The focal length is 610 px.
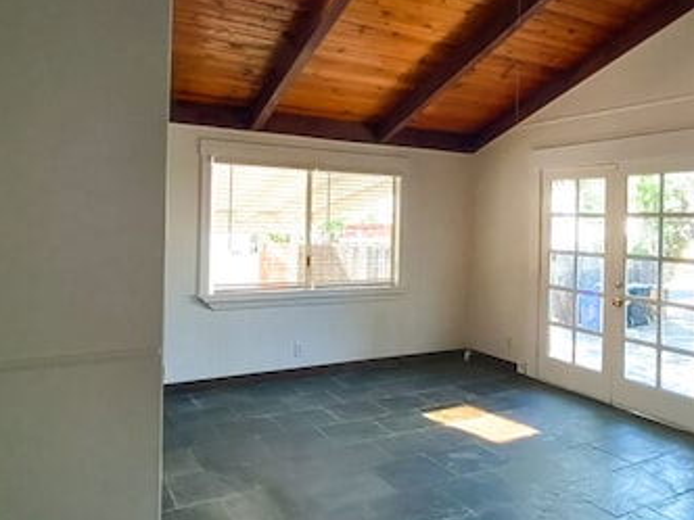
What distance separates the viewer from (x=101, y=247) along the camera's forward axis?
2730 millimetres

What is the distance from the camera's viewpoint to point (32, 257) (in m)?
2.65

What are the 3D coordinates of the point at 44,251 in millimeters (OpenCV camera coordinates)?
(-1144, -43, 2662)

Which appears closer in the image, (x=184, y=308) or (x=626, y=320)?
(x=626, y=320)

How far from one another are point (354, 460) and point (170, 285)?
242 centimetres

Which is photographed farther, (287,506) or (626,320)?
(626,320)

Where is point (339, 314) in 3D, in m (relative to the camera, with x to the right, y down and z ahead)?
(-0.02, 0.52, 6.12)

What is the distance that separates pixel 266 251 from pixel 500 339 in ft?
8.20

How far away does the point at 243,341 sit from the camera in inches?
227

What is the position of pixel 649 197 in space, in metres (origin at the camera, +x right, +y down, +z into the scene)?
(2.34, -0.48, 4.37)

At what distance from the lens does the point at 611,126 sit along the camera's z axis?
4687 mm

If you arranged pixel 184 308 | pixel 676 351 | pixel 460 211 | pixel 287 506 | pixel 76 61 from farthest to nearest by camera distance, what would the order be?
1. pixel 460 211
2. pixel 184 308
3. pixel 676 351
4. pixel 287 506
5. pixel 76 61

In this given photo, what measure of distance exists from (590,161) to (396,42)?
1.91m

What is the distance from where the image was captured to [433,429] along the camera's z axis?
4425 millimetres

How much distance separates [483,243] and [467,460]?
3.05 meters

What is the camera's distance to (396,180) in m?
6.25

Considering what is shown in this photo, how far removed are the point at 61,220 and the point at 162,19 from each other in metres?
0.93

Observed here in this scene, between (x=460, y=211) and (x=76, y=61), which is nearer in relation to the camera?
(x=76, y=61)

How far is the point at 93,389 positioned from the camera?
277 cm

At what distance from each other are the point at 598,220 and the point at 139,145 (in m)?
3.66

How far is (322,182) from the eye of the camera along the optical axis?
5.95 meters

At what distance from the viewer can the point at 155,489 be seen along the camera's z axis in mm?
2889

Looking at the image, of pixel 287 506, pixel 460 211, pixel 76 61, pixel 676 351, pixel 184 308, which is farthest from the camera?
pixel 460 211
